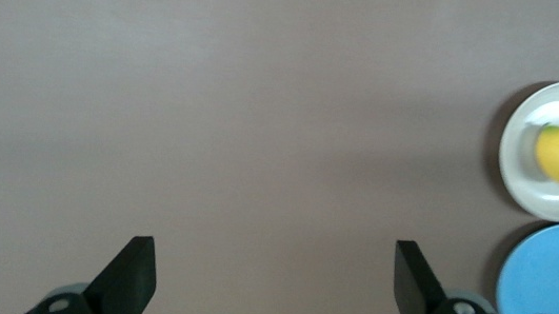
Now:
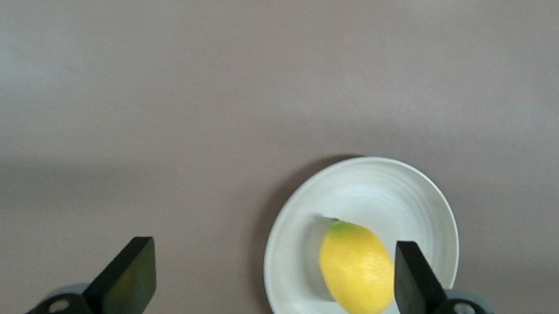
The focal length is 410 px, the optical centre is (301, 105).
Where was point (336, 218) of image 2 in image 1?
[547, 122]
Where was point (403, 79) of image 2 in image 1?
out of view
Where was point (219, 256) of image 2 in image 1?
[465, 151]
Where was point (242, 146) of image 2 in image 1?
[478, 78]
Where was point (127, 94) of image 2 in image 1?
[406, 48]
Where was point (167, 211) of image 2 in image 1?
[432, 122]
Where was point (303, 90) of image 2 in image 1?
[517, 38]
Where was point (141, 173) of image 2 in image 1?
[416, 98]
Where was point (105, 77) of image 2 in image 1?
[392, 38]
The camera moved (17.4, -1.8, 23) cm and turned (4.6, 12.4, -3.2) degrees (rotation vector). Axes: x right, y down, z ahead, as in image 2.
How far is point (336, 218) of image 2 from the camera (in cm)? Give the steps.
Same point in image 1: (547, 122)
Lens distortion: small
Without the rotation = (547, 122) rotated by (-4.6, -12.4, 3.2) degrees = (438, 162)
Parallax in x = 438 - 336 = 102 px
Pixels from centre = 438 - 301 = 137 px
Depth = (focal length * move right - pixels from centre * move ahead) / parallax = (410 * 17.4 - 137 * 23) / 102 = (7134 - 3151) / 102 = 3983 / 102 = 39.0 cm
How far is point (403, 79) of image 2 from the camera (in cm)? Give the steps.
Same point in image 1: out of view, so can't triangulate
Estimated depth ~ 41.9 cm
